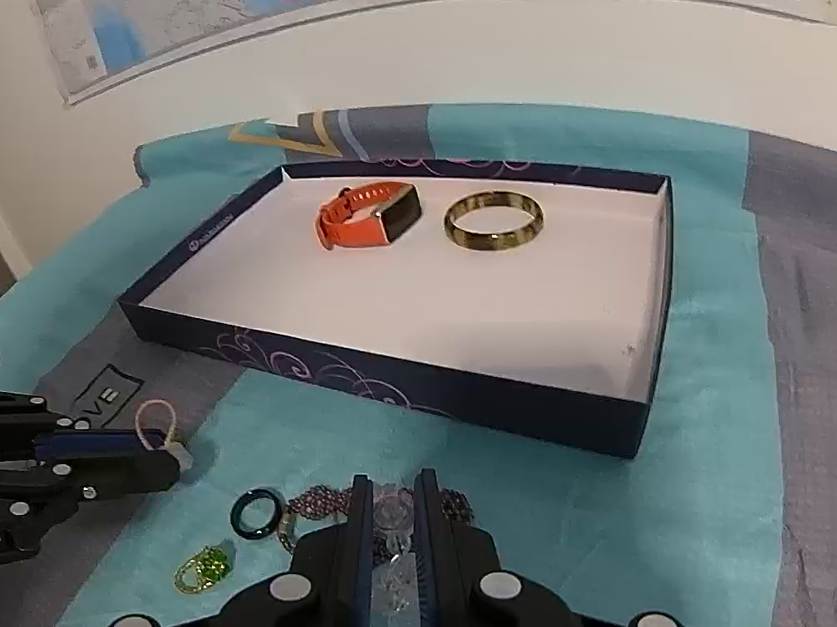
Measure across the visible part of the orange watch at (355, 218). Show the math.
Real span ≈ 6.9 cm
Edges: (315, 227), (420, 205)
Apparent span = √((420 − 315)² + (227 − 205)²) = 107 px
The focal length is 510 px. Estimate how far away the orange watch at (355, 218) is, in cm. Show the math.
Depth = focal length × real span ÷ apparent span = 510 × 6.9 ÷ 107 = 32.9 cm
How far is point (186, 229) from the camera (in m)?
0.421
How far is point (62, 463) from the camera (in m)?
0.161
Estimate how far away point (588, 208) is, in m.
0.292
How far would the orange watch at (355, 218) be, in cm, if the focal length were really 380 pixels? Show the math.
Depth = focal length × real span ÷ apparent span = 380 × 6.9 ÷ 107 = 24.5 cm
